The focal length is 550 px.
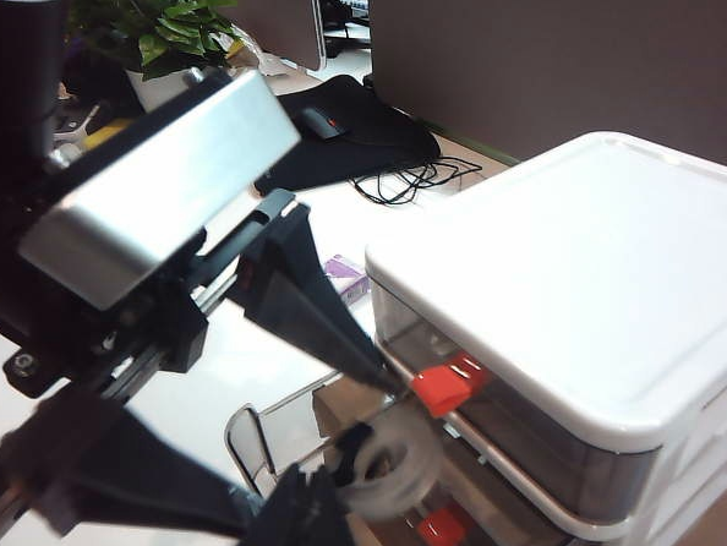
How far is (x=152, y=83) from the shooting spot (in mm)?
871

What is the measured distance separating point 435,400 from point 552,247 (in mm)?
78

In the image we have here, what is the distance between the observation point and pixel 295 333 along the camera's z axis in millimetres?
224

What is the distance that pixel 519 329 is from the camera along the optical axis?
18.7 centimetres

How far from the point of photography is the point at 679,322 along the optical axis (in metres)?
0.185

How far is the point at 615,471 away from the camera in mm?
169

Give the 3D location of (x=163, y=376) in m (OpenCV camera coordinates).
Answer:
(-0.189, 0.098, 0.527)

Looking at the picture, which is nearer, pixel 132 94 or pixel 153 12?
pixel 153 12

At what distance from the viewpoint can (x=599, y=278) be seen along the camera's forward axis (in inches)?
8.13

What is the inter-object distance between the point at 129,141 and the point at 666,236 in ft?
0.665

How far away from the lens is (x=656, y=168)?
27.1cm

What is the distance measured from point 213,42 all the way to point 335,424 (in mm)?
692

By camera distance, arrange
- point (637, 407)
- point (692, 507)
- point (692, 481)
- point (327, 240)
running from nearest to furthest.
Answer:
1. point (637, 407)
2. point (692, 481)
3. point (692, 507)
4. point (327, 240)

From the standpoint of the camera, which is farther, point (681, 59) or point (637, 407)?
point (681, 59)

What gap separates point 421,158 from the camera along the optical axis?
0.822m

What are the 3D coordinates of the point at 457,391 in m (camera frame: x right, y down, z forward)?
(0.034, 0.043, 0.203)

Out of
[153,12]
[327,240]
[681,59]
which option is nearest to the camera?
[681,59]

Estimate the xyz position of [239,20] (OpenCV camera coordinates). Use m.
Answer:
(-0.290, -0.589, 1.301)

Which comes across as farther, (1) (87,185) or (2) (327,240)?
(2) (327,240)

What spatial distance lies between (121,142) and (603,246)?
181mm

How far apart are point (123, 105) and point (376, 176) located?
53.0cm

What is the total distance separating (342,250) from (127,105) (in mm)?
600

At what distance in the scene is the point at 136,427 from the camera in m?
0.165
